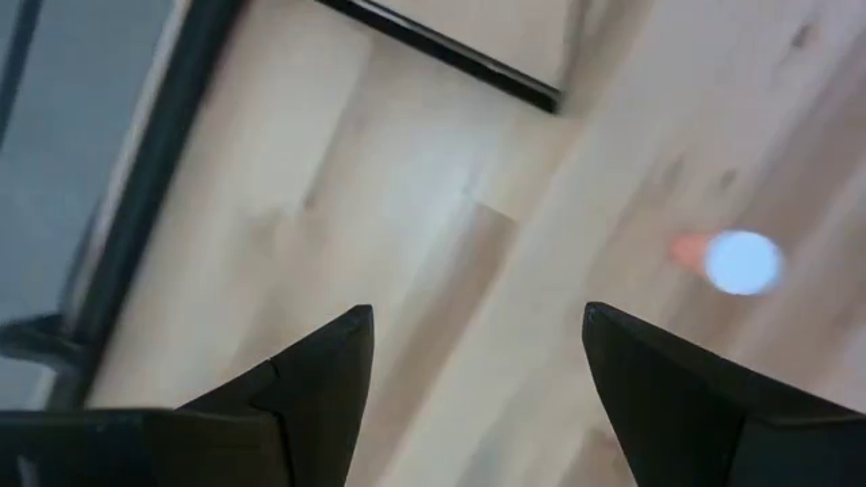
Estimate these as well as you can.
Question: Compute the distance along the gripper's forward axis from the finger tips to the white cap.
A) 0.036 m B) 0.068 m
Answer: B

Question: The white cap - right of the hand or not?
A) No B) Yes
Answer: B

